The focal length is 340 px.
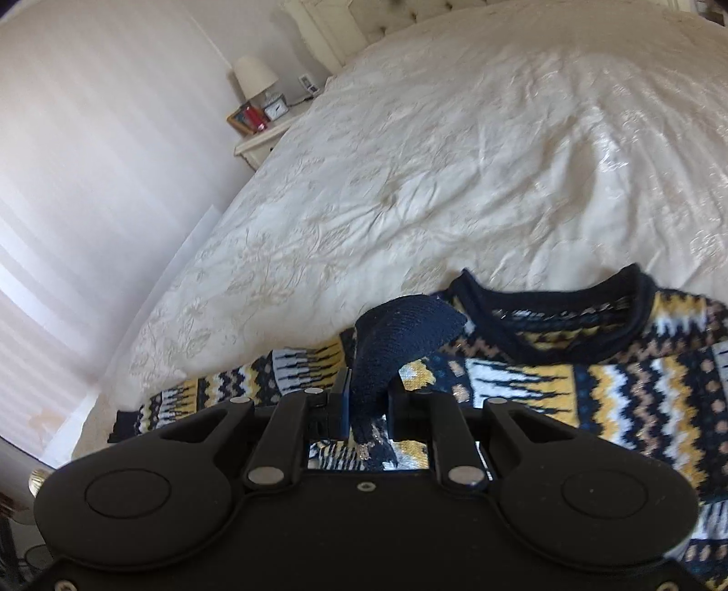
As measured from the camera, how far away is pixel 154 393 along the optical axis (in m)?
0.445

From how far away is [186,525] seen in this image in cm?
3.9

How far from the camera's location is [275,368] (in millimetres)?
357

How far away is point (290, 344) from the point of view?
39.1 centimetres

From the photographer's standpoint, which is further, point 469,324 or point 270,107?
point 270,107

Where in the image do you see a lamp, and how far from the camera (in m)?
(255, 77), 1.381 m

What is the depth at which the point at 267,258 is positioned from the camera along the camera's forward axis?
53.6cm

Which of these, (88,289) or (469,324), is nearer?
(469,324)

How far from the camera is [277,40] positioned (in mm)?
1322

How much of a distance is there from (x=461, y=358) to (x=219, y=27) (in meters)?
2.051

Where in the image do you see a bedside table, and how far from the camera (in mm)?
[264,141], 1468 mm

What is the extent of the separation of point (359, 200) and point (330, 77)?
106.0cm

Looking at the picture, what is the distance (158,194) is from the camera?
1.240 meters

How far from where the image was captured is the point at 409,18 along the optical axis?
1052mm

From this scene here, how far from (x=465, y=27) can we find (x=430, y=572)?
1.285 m

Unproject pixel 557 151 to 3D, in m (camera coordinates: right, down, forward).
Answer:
(0.259, -0.204, 0.378)

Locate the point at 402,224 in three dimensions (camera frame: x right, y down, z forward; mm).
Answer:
(44, -97, 427)

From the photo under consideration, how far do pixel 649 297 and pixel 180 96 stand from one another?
186.9 centimetres

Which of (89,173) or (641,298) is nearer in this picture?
(641,298)
